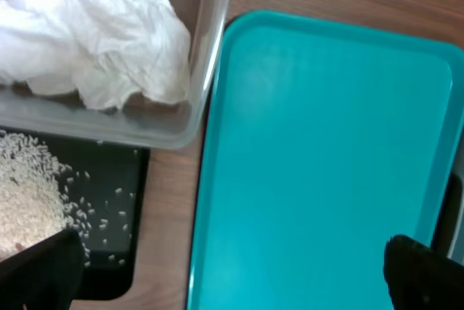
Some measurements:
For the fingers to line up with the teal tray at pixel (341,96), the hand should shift 4.7 inches to the right.
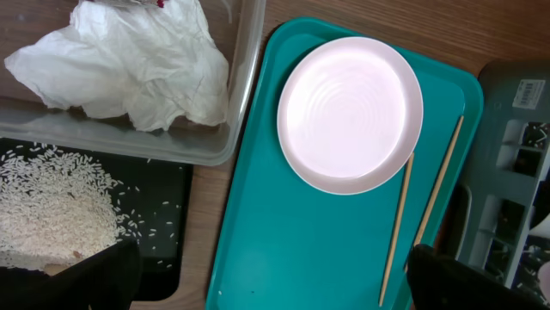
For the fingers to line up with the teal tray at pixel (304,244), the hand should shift 1.5 inches to the right.
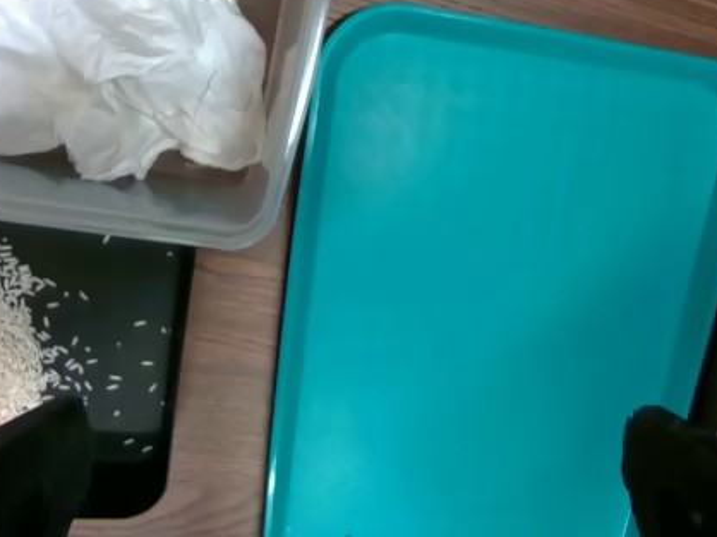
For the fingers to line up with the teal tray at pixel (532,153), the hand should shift 4.3 inches to the right.
